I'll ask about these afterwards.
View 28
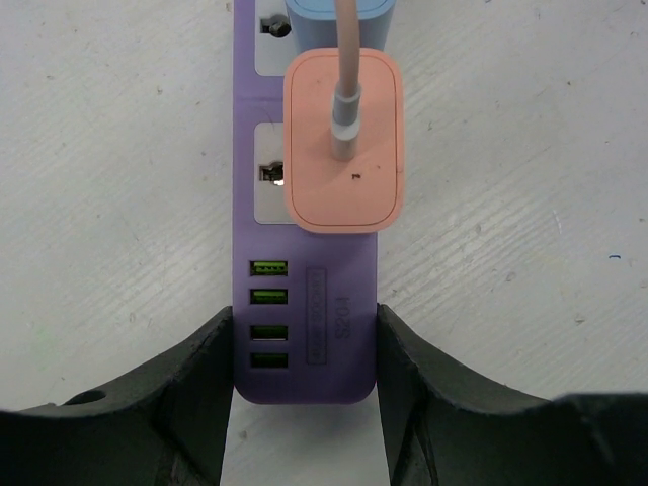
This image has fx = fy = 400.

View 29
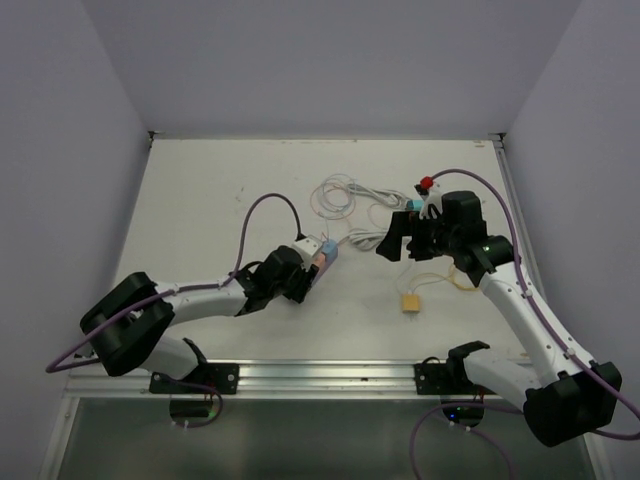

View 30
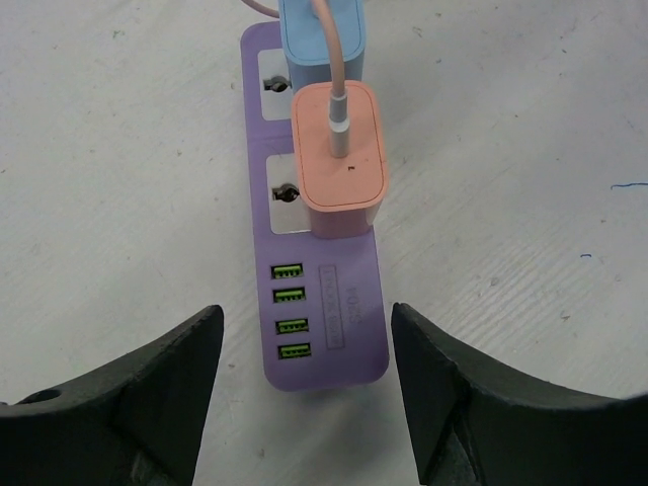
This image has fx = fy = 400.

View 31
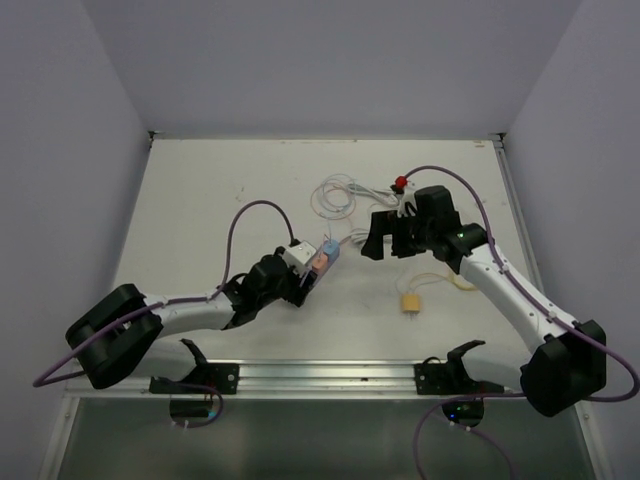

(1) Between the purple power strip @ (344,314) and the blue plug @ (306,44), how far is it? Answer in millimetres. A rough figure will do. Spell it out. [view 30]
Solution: Ninety-four millimetres.
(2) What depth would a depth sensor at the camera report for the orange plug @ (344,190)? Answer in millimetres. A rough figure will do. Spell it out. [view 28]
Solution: Eighty-nine millimetres.
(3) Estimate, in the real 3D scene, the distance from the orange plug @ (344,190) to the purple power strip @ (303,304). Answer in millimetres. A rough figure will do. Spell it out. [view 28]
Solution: Fifty-one millimetres.
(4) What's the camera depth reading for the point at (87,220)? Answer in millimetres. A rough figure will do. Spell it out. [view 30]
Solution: One hundred eighty-nine millimetres.
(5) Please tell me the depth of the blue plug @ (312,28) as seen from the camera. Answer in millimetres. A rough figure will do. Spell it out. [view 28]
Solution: Ninety-eight millimetres.
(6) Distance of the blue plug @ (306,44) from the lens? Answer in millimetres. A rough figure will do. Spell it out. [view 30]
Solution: One hundred twenty-seven millimetres.
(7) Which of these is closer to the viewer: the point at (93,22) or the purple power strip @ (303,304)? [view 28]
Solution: The purple power strip @ (303,304).
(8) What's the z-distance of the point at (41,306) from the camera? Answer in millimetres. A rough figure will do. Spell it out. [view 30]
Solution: One hundred eighty-two millimetres.
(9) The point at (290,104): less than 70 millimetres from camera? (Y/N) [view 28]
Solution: N.
